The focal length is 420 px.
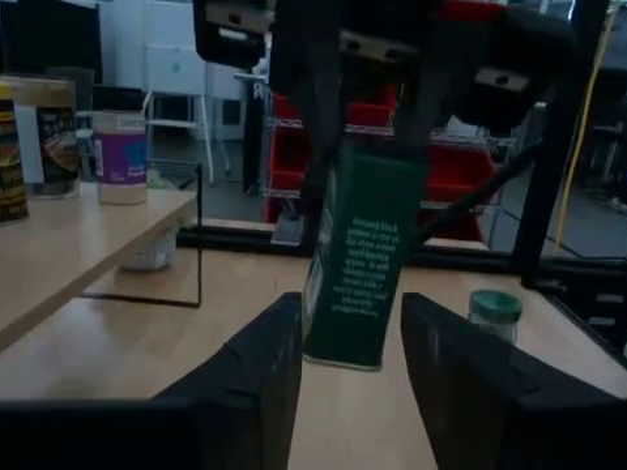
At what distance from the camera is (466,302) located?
1.990 feet

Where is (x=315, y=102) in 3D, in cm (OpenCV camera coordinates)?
(0.1, -5.3, 16.9)

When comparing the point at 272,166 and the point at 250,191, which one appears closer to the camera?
the point at 272,166

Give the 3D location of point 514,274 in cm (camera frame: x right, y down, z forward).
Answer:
(34.4, 6.8, 72.1)

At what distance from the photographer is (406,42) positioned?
8.09 inches

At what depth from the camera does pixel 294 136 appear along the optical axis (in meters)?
2.046

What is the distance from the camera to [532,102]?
221 mm

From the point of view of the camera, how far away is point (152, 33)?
4.643m

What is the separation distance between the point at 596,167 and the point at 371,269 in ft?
19.489

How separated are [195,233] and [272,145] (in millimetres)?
1371

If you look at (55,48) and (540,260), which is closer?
(540,260)

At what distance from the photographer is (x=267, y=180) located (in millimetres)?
2038

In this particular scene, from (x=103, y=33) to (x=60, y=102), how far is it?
5.100 metres

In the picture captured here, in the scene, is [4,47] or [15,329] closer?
[15,329]

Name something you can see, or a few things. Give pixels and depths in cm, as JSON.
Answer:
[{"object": "dark green tin", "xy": [354, 255], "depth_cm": 11.2}]

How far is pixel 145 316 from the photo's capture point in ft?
1.607

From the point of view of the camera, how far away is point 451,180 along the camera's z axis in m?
2.093

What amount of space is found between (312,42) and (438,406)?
5.97 inches
